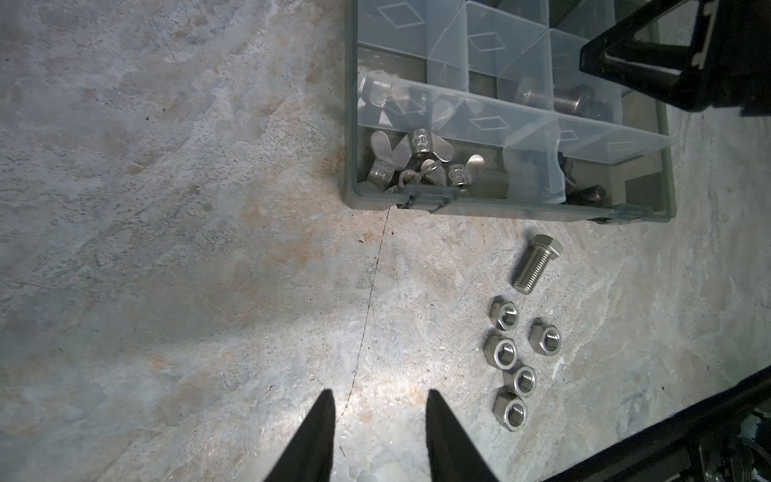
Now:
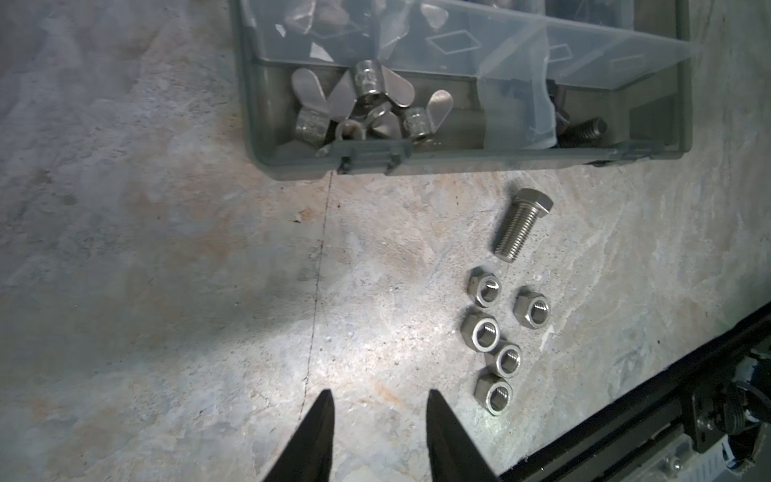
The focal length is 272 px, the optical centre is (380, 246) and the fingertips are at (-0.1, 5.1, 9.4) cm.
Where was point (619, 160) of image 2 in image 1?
[616, 218]
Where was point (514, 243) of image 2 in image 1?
[530, 278]
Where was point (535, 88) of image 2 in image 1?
[549, 158]
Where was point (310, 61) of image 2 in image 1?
[382, 126]
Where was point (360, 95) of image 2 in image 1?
[415, 152]
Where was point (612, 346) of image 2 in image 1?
[618, 385]
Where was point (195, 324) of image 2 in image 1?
[277, 312]
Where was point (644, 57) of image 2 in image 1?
[634, 143]
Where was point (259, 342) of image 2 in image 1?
[322, 334]
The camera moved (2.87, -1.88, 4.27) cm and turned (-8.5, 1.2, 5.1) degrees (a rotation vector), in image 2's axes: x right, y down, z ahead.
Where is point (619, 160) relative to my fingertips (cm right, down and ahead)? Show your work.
Same point in image 1: (616, 218)
Lens distortion: small
Corrected for the turn = (616, 218) rotated by (8.5, -1.2, -5.1) degrees = (608, 156)
Disparity in x = 608 − 619 = -11 px
Pixels from centre = 608 − 380 = 228 px
Depth = (focal length × move right − pixels from centre × move ahead) ÷ disparity = (272 × 2.87 − 228 × 4.27) ÷ (-11) = (780.64 − 973.56) ÷ (-11) = -192.92 ÷ (-11) = 17.5 cm
Right of the camera ≈ 15.4 cm
Down from the camera ≈ -5.2 cm
From the fingertips = (right, down, depth) − fingertips = (15.4, -5.2, 17.5) − (-0.1, 5.1, 9.4) = (15.5, -10.3, 8.1) cm
Between the fingers? no
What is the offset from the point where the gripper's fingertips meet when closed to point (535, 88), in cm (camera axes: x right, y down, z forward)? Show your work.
Same point in image 1: (549, 158)
Lens distortion: small, but non-square pixels can throw off triangulation
Depth by eye ≈ 15.0 cm
Right of the camera ≈ 8.6 cm
Down from the camera ≈ -8.2 cm
From the fingertips = (right, down, depth) − fingertips = (8.6, -8.2, 15.0) − (-0.1, 5.1, 9.4) = (8.7, -13.3, 5.6) cm
Between the fingers? no
